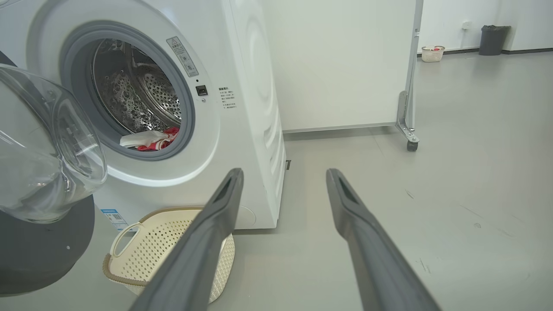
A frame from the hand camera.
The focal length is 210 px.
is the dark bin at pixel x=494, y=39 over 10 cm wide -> Yes.
